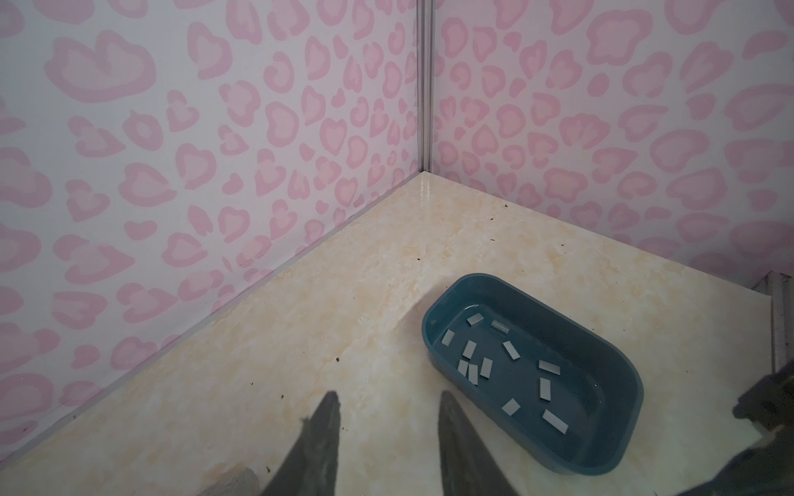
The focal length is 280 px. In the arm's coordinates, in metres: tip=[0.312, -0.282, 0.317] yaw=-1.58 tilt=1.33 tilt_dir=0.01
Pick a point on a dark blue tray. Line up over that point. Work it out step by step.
Dark blue tray: pixel (596, 386)
Going straight down, the gripper lands: below the image
Offset right in the image ≈ 0.260 m
Offset up in the image ≈ 0.125 m
Image right, in the arm's axes = (cos(yaw), sin(yaw)) = (cos(-1.58), sin(-1.58)) = (-0.009, -1.000)
Image up, in the arm's axes = (-sin(yaw), cos(yaw)) = (1.000, -0.009)
Move = offset right × image right + offset up × image up = 0.260 × (-0.009, -1.000) + 0.125 × (1.000, -0.009) = (0.123, -0.261) m
New position = tip + move = (0.312, -0.282) + (0.123, -0.261) = (0.435, -0.543) m
Length of the move = √(0.123² + (-0.261)²) = 0.289 m
Lined up before moving (within 0.02 m)? 0.289 ≥ 0.02, so no
